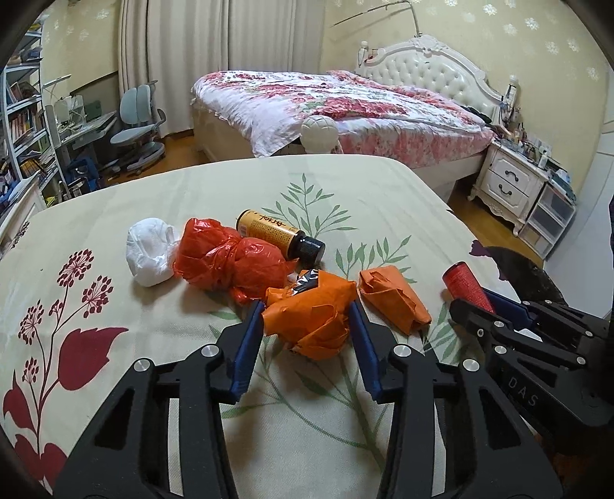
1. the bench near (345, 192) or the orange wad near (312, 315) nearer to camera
The orange wad, by the look of it.
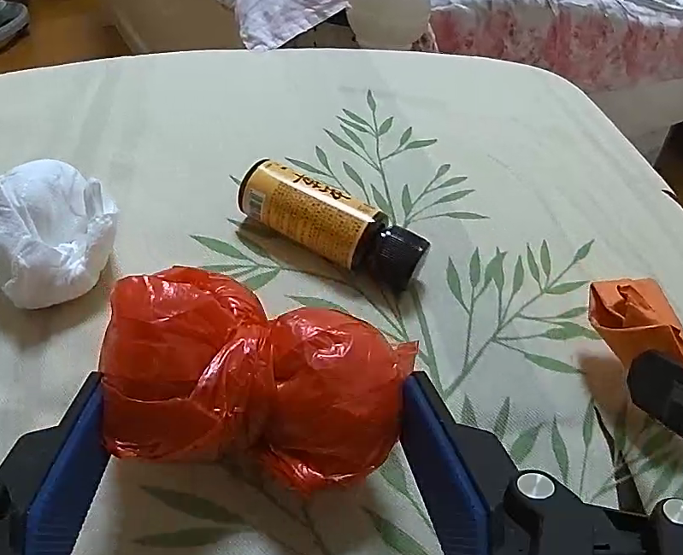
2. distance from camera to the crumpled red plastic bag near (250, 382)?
Roughly 4.2 in from the viewpoint.
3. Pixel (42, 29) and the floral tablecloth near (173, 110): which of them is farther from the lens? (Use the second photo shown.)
Pixel (42, 29) is the farther one.
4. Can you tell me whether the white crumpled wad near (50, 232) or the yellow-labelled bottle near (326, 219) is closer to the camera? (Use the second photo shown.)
The white crumpled wad is in front.
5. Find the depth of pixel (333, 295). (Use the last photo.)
Close to 7.1 in.
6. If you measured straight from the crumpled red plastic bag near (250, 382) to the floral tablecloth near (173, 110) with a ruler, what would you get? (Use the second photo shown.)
It comes to 7.6 in.
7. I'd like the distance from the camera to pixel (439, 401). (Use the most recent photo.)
Pixel (439, 401) sits about 4.0 in away.
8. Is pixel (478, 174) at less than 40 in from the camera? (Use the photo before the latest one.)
no
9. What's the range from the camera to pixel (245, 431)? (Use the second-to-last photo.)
Depth: 3.6 in.
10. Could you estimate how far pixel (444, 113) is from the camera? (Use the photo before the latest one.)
Maybe 42.4 in.
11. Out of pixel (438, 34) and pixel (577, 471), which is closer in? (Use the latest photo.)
That's pixel (577, 471).
